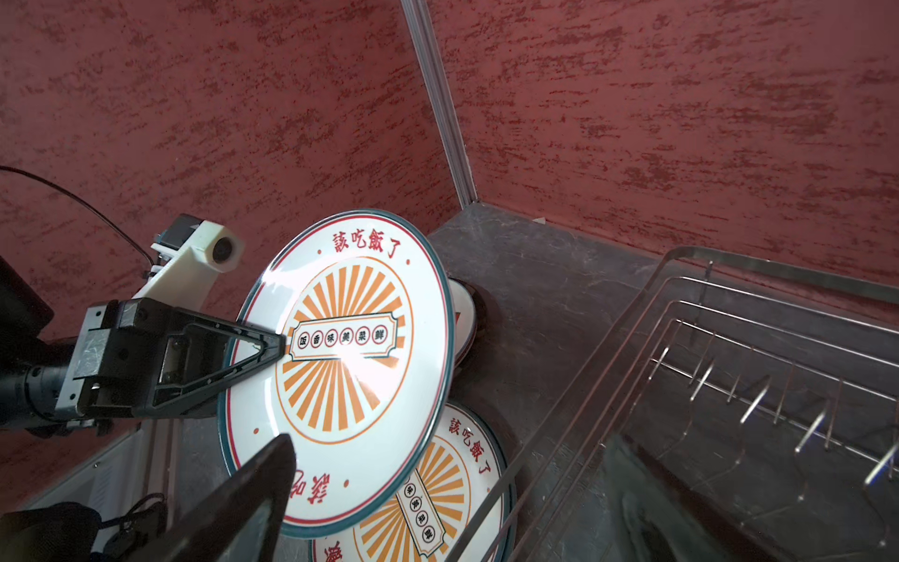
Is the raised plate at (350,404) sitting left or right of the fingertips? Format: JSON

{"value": "left"}

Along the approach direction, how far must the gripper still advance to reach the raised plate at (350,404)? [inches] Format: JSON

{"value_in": 2.9}

